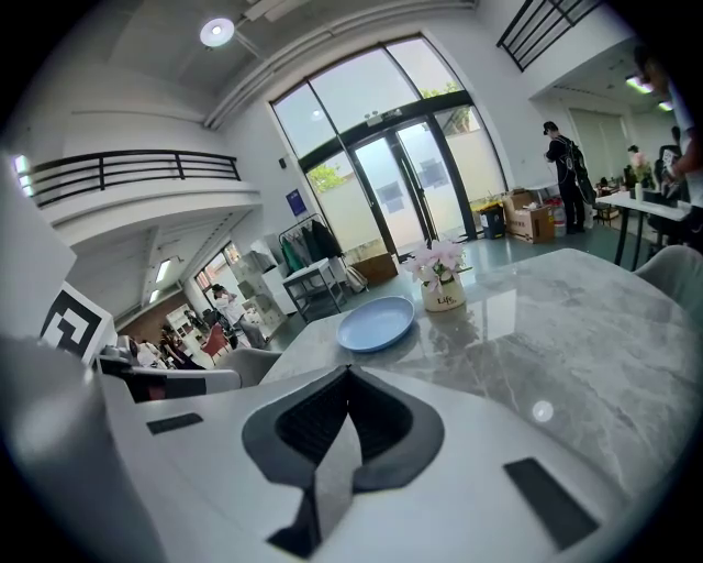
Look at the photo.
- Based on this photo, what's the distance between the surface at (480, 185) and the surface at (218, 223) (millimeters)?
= 5257
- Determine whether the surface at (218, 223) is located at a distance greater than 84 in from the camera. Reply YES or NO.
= YES
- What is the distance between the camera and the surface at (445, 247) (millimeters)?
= 358
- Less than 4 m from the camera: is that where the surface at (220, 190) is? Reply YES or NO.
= YES
